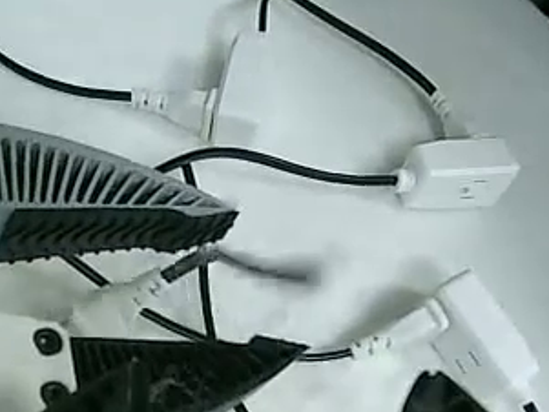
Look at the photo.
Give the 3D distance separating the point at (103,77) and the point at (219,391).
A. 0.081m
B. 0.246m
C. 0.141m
B
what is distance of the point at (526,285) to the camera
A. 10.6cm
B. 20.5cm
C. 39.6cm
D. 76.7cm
C
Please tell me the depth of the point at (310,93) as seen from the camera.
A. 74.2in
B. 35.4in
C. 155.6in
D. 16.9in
D
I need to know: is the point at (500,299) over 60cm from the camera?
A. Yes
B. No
B
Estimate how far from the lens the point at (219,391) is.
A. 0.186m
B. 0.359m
A
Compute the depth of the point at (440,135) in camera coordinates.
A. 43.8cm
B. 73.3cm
A
